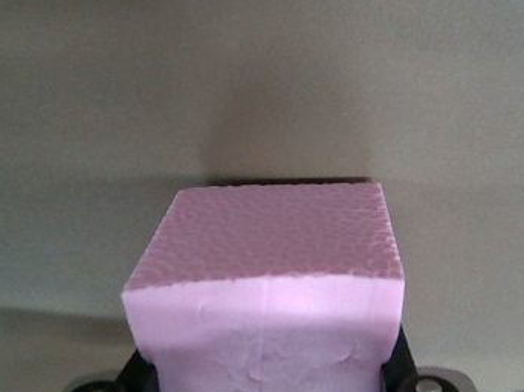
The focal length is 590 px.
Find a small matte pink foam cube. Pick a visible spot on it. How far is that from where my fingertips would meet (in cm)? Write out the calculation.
Where the fingertips would meet: pixel (278, 336), depth ≈ 16.4 cm
Small matte pink foam cube: pixel (263, 293), depth ≈ 12.3 cm
Ahead = object depth - fingertip depth = 12.3 - 16.4 = -4.1 cm
Right of the fingertips ≈ 0.0 cm
Down from the fingertips ≈ -2.4 cm
Total distance = sqrt(ahead^2 + right^2 + down^2) = sqrt((-4.1)^2 + 0.0^2 + (-2.4)^2) = 4.8 cm
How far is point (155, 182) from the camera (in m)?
0.184
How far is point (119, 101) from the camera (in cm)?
17.5
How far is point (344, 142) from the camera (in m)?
0.178
